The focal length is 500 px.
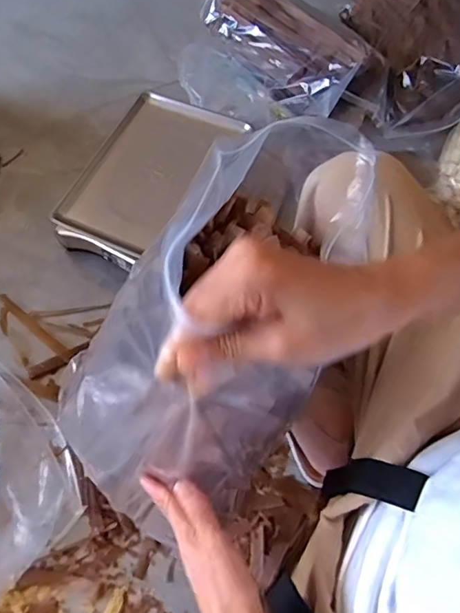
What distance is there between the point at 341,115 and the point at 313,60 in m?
0.14

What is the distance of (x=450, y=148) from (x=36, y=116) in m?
0.83

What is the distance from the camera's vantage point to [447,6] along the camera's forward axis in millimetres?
973

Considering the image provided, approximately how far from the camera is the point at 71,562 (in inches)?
28.85

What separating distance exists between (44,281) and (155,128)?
0.34 meters

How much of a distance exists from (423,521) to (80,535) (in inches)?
21.17

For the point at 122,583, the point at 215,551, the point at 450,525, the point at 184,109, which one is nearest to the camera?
the point at 450,525

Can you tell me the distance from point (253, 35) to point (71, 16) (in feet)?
1.82

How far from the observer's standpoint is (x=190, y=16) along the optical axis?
118.2 centimetres

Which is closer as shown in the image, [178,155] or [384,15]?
[178,155]

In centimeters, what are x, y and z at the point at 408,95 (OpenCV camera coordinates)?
(36.4, -43.6, 96.3)

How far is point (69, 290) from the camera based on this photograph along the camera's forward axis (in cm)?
88.0

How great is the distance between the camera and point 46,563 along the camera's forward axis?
0.74 metres

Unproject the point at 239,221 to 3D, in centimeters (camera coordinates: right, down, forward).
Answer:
(0.9, -8.7, 48.1)

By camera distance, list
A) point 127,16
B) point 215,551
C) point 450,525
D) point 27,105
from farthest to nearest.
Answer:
point 127,16 → point 27,105 → point 215,551 → point 450,525

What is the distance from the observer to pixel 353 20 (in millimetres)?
1052

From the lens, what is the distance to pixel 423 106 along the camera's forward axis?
0.93 metres

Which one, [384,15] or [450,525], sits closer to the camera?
[450,525]

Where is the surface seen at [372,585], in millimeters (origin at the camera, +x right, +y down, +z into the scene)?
(103, 196, 402)

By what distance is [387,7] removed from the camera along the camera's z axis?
3.340 feet

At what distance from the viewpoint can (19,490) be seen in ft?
2.46

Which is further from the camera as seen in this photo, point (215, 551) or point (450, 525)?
point (215, 551)

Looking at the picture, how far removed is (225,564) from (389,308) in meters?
0.24
